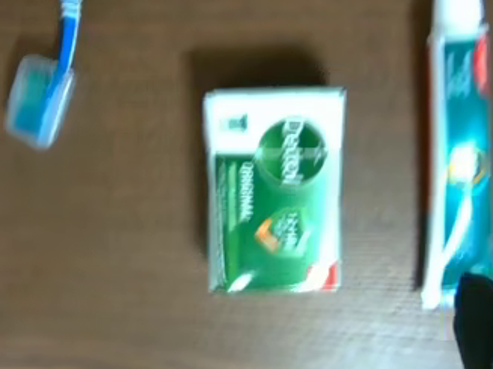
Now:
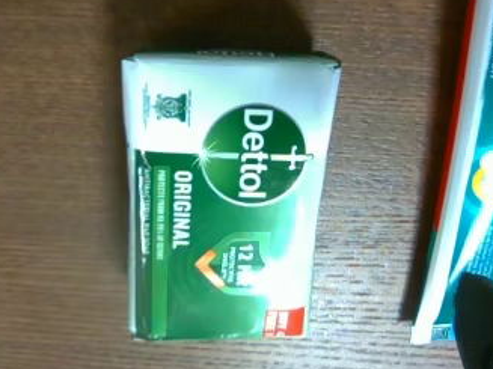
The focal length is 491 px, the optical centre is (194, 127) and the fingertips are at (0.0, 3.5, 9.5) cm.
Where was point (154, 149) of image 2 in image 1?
[226, 152]
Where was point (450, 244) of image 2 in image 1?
[441, 217]
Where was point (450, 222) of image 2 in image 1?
[438, 201]
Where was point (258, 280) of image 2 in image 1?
[301, 242]
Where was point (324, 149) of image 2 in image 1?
[340, 145]
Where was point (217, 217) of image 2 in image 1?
[269, 197]
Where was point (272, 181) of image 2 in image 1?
[305, 169]
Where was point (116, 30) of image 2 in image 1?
[195, 81]
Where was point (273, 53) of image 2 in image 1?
[301, 85]
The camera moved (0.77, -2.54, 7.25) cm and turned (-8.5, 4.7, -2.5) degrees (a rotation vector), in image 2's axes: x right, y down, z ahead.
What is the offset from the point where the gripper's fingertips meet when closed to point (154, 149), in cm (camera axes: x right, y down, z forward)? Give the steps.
In image 1: (226, 152)
Lens distortion: small
Corrected for the turn = (226, 152) rotated by (8.5, -4.7, 2.5) degrees = (186, 79)
Parallax in y = 79 - 149 = -70 px
Pixels from centre = 79 - 127 = -48 px
Depth = (focal length * move down - pixels from centre * move ahead) / parallax = (491 * (-2.54) - (-48) * 7.25) / (-70) = (-1247.14 - (-348)) / (-70) = -899.14 / (-70) = 12.8 cm
Right of the camera = (x - centre x) * depth / focal length = (154 - 194) * 12.8 / 491 = -1.0 cm
Down from the camera = (y - centre y) * depth / focal length = (149 - 127) * 12.8 / 491 = 0.6 cm
Offset = (right, down, depth) - fingertips = (-1.0, 0.6, 12.8) - (0.0, 3.5, 9.5) = (-1.0, -2.9, 3.3) cm
If I closed now, would that point be between the fingertips? no
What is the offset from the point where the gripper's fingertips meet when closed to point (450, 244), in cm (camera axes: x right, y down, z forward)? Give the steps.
In image 1: (441, 217)
Lens distortion: small
Corrected for the turn = (441, 217) rotated by (8.5, -4.7, 2.5) degrees = (386, 151)
Parallax in y = 151 - 244 = -93 px
Pixels from centre = 151 - 127 = 24 px
Depth = (focal length * move down - pixels from centre * move ahead) / parallax = (491 * (-2.54) - 24 * 7.25) / (-93) = (-1247.14 - 174) / (-93) = -1421.14 / (-93) = 15.3 cm
Right of the camera = (x - centre x) * depth / focal length = (450 - 194) * 15.3 / 491 = 8.0 cm
Down from the camera = (y - centre y) * depth / focal length = (244 - 127) * 15.3 / 491 = 3.6 cm
Offset = (right, down, depth) - fingertips = (8.0, 3.6, 15.3) - (0.0, 3.5, 9.5) = (8.0, 0.1, 5.8) cm
If I closed now, would that point be between the fingertips? no
